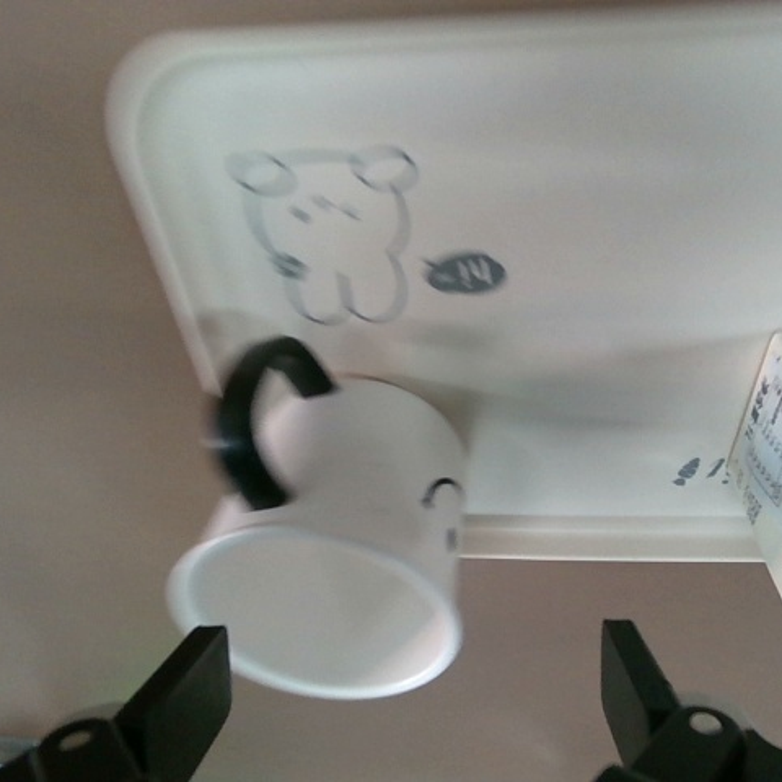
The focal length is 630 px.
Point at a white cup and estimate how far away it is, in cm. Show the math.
Location: (347, 628)
Endpoints: (292, 691), (380, 382)
Apparent size = sqrt((380 - 292)**2 + (691 - 382)**2) = 321 px
Actual size ~ 11.7 cm
Distance = focal length * actual size / apparent size = 630 * 11.7 / 321 = 23.0 cm
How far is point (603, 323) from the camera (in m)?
0.229
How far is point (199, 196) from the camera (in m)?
0.211
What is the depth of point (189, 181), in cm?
20.8
